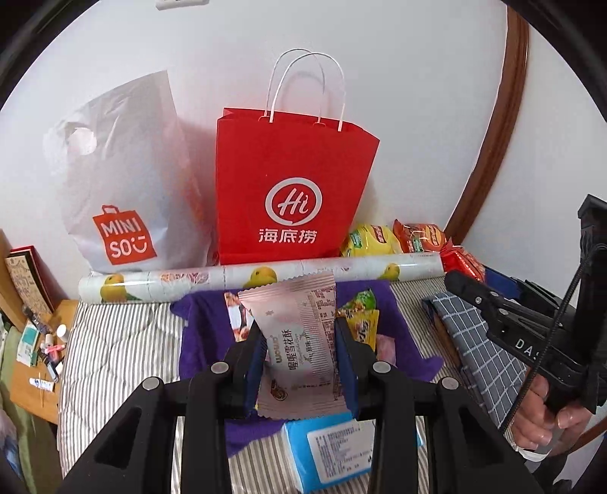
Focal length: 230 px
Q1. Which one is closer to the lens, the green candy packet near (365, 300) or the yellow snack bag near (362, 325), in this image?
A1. The yellow snack bag.

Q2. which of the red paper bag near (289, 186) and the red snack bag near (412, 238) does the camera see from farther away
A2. The red snack bag.

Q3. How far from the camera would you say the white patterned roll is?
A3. Approx. 12.1 in.

